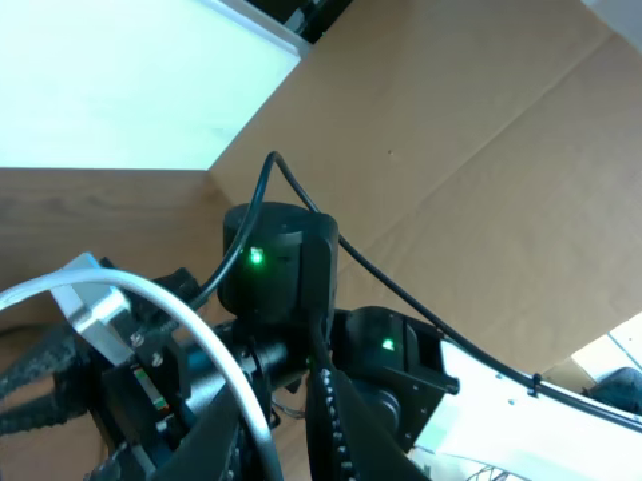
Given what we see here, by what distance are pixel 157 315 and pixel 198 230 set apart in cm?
71.3

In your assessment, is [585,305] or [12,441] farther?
[585,305]

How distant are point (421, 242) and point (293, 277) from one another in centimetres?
70.6

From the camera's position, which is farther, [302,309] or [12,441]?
[12,441]

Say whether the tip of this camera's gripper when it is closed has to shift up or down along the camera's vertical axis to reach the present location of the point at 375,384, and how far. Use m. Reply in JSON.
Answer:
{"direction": "down", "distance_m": 0.050}

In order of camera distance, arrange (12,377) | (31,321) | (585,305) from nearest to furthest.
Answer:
(12,377), (31,321), (585,305)

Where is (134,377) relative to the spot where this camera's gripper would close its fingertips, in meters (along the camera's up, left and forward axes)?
(-0.036, 0.088, 0.121)

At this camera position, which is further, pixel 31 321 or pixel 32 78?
pixel 32 78

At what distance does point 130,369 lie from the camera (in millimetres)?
220

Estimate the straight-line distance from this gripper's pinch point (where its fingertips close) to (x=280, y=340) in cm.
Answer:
17.4

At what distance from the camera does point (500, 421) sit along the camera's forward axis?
26.1cm

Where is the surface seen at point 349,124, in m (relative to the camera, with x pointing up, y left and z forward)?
(0.247, -0.060, 0.934)

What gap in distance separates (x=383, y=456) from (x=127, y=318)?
0.15 metres

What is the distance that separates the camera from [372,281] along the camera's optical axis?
0.97m

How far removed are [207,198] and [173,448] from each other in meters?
0.84

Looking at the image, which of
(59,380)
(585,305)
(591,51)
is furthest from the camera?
(585,305)

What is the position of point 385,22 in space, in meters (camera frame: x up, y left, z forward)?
(0.439, -0.129, 0.880)

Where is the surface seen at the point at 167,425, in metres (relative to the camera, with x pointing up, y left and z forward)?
(-0.088, 0.073, 0.201)

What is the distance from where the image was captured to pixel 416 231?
0.92 metres

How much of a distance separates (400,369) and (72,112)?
61.7 cm

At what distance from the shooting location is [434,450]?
0.879 feet

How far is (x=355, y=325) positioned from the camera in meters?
0.29

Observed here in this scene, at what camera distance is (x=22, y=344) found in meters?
0.47

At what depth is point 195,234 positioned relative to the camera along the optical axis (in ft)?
2.85

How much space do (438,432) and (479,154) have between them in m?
0.70

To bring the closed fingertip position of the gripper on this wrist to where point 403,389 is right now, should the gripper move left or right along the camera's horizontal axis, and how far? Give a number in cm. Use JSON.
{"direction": "right", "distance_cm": 5.5}

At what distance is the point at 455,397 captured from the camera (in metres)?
0.26
